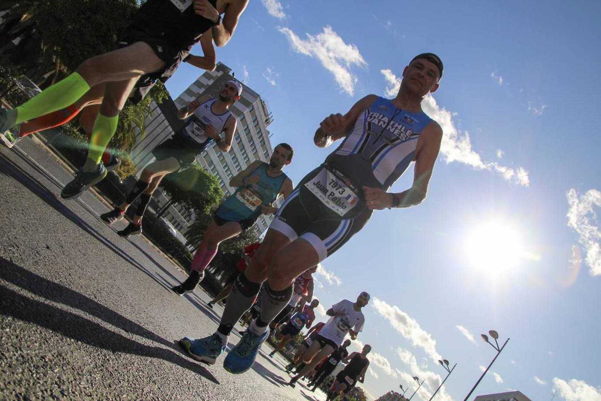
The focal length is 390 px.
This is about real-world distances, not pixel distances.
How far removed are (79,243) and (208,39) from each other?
207cm

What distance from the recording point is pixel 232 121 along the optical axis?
200 inches

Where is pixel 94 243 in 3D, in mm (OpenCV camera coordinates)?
(-1558, 324, 2938)

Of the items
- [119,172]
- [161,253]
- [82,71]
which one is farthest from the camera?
[119,172]

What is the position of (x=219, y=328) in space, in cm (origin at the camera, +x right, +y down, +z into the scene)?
(-52, 81, 248)

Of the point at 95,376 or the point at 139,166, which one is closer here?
the point at 95,376

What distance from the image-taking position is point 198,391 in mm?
1788

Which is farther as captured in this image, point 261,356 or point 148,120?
point 148,120

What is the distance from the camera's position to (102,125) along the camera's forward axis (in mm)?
2998

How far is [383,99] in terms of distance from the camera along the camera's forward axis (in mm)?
3039

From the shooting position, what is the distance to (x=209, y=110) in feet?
16.3

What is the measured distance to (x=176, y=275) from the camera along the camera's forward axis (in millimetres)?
8281

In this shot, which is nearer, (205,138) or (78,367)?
(78,367)

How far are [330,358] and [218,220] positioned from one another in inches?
240

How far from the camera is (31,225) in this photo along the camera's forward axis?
2199mm

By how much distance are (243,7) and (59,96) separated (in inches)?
61.9

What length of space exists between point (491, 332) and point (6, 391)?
21.5m

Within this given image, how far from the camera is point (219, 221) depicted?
4863mm

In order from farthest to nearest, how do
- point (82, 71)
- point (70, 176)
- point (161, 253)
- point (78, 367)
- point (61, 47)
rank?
point (61, 47) → point (161, 253) → point (70, 176) → point (82, 71) → point (78, 367)

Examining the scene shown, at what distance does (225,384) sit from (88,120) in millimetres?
2890

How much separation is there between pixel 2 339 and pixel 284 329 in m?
10.4

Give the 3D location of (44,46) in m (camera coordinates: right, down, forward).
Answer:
(-12.64, -7.62, 19.23)

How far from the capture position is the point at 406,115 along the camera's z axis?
9.57ft
